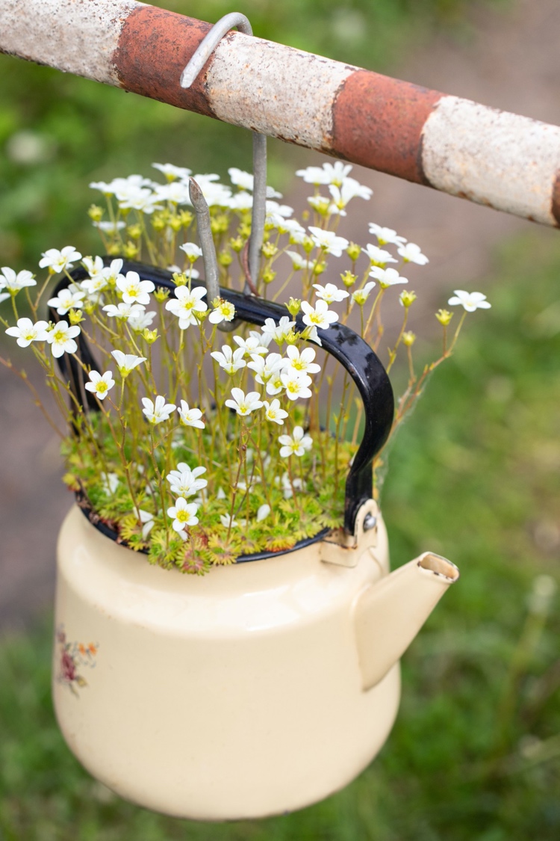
> Depth reading at the spot at pixel x=9, y=34?
Around 68.9 cm
> The bent wire hook seen at x=257, y=138 — depth?
Around 68.3 cm
> camera to the spot at pixel x=256, y=524 distance pls
Around 72.8 cm
> Checking: how far is the teapot spout seen at x=398, y=612 from the enamel kettle planter seen at x=242, y=646?
Around 9.0 cm
